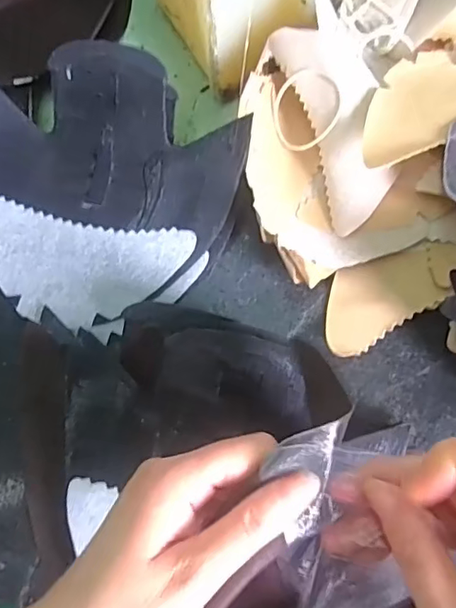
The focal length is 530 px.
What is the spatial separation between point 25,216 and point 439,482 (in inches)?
12.12

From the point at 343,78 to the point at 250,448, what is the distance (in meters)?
0.260

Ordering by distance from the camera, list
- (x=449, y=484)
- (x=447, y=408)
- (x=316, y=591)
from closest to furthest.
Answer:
(x=449, y=484)
(x=316, y=591)
(x=447, y=408)

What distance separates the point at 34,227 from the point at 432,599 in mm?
317

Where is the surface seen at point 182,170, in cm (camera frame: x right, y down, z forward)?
(-3.0, -8.7, 35.5)

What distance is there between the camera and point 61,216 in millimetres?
369

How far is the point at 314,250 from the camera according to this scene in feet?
1.129

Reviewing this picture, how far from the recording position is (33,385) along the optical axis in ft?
1.108

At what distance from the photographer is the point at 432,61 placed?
37.0 centimetres

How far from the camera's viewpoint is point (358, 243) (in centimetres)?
34.6

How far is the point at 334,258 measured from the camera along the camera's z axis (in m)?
0.346

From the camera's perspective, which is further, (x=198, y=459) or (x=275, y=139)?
(x=275, y=139)

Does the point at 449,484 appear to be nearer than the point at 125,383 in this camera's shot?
Yes

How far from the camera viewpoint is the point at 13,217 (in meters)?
0.368

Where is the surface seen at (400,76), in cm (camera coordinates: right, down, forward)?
(11.6, -15.2, 36.2)

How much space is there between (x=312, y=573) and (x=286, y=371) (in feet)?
0.352

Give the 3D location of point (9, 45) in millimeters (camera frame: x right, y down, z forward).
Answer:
(-173, -205, 438)

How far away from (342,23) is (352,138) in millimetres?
105

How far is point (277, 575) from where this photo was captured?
219mm

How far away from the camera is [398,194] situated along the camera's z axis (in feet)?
1.146

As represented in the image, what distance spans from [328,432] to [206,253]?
0.178 m

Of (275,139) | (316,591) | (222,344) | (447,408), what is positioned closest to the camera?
(316,591)

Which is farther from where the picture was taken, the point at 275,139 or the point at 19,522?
the point at 275,139
